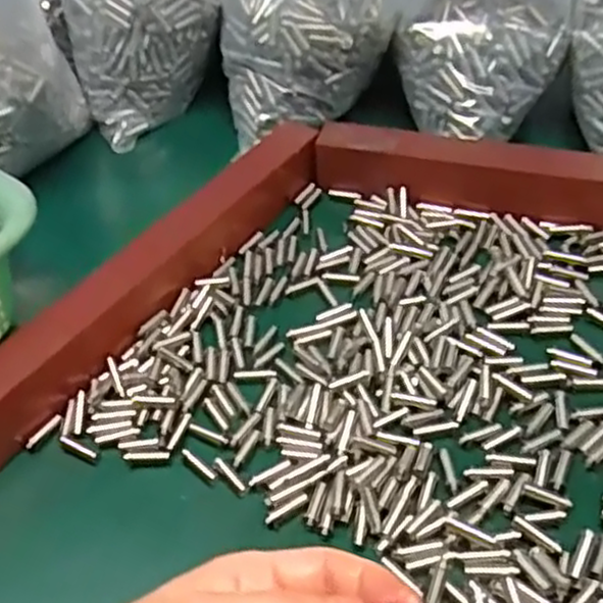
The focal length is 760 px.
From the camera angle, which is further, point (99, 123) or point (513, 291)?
point (99, 123)

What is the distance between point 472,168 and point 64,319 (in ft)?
0.817

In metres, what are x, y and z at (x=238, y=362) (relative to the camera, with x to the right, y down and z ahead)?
(-0.032, 0.031, 0.388)

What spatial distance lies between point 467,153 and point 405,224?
6.1 centimetres

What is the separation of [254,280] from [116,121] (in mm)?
189

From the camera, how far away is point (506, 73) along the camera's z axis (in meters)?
0.469

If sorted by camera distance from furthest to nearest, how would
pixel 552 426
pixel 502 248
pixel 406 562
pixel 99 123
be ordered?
pixel 99 123 > pixel 502 248 > pixel 552 426 > pixel 406 562

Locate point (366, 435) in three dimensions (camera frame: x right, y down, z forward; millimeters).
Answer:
(29, 61, 350)

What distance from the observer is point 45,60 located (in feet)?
1.573

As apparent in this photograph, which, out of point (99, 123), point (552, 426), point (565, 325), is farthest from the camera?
point (99, 123)

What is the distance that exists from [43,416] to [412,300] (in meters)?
0.198

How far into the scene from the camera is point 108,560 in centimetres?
32.6

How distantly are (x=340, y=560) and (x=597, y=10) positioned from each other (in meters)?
0.363

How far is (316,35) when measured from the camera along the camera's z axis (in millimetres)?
475

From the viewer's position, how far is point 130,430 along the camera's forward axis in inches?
14.25

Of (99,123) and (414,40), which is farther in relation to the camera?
(99,123)

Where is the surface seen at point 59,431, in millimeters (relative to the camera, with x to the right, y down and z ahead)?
(-116, 62, 364)

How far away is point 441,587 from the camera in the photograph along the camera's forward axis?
0.301m

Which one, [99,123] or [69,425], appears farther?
[99,123]

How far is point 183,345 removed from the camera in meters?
0.395

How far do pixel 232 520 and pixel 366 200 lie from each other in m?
0.225

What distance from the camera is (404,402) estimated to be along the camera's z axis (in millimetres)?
363

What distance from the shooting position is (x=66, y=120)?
1.659 ft
